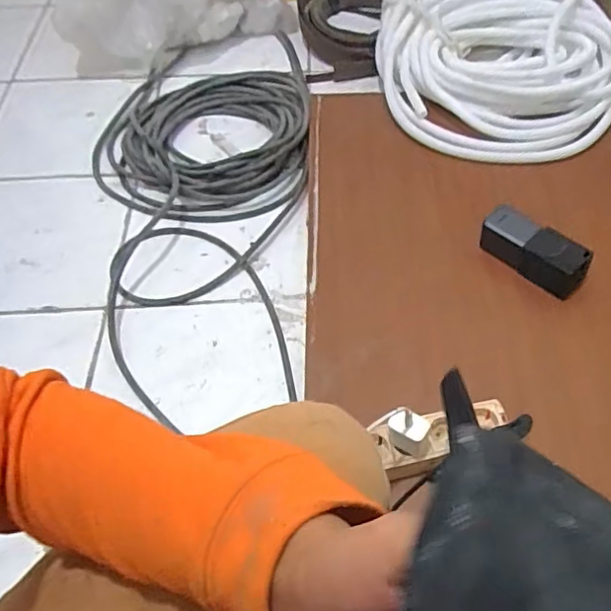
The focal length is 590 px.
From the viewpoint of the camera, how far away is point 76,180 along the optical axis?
1.170 metres

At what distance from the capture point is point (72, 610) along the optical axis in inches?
13.99

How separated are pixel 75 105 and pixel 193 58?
26.8 cm

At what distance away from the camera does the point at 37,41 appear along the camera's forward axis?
142.7 centimetres

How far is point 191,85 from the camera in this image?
1295mm

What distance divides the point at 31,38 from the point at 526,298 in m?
1.232

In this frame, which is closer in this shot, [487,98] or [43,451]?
[43,451]

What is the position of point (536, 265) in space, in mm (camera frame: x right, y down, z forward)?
(321, -57, 786)

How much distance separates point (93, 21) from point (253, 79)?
377 millimetres

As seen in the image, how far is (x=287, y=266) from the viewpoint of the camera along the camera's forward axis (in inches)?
38.43

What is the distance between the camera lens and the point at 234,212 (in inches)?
41.77

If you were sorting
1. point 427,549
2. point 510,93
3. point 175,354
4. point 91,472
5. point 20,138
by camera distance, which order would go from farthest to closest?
point 20,138 > point 510,93 > point 175,354 > point 91,472 > point 427,549

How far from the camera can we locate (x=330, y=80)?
4.272 feet

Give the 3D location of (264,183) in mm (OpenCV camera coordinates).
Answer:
(-65, -209, 1071)

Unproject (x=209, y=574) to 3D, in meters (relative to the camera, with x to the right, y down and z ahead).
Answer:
(-0.043, 0.123, 0.268)

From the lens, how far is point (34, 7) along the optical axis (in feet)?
5.024

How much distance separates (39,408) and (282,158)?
817 mm

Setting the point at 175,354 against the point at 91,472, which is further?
the point at 175,354

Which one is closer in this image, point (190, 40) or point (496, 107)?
point (496, 107)

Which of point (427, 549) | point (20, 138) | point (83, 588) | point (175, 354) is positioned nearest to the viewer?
point (427, 549)

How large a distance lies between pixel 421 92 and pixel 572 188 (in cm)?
34.5

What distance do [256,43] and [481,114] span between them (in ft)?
2.031

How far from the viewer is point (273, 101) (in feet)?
4.077
